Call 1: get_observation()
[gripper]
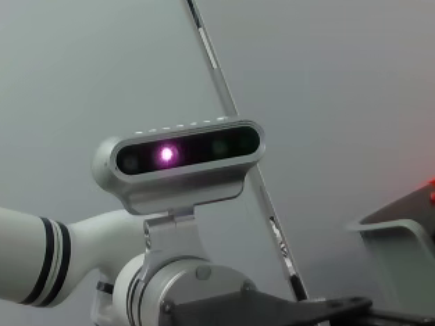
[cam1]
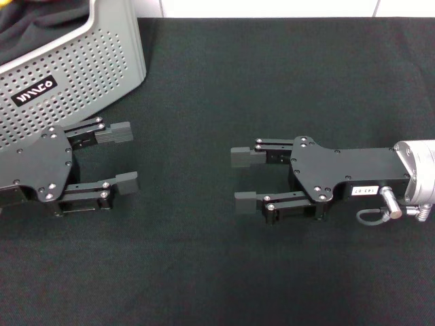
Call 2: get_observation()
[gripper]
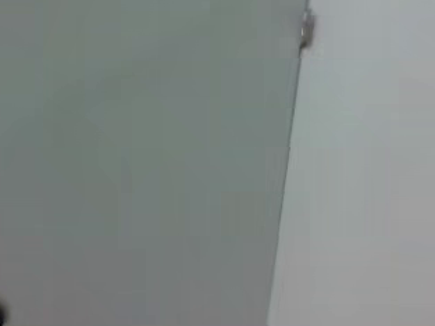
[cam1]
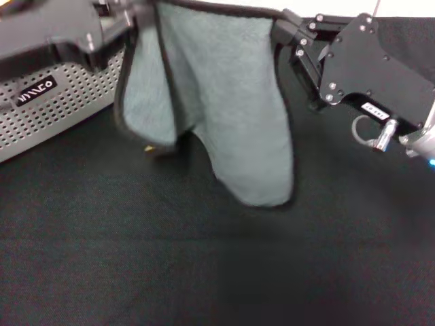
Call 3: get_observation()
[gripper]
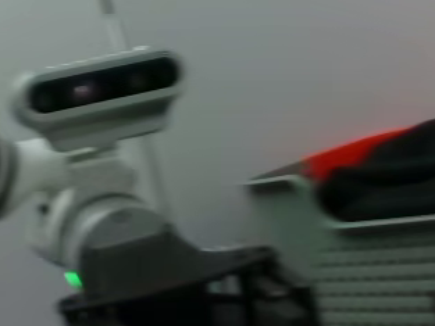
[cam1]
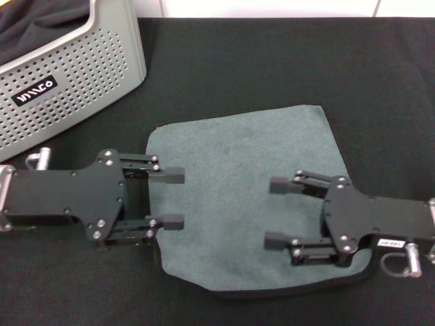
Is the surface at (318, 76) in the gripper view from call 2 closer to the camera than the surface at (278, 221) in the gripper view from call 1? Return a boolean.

False

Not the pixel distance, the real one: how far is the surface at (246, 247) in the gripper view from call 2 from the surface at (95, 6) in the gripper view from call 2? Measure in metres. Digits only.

0.296

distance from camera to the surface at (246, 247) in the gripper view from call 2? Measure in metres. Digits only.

0.891

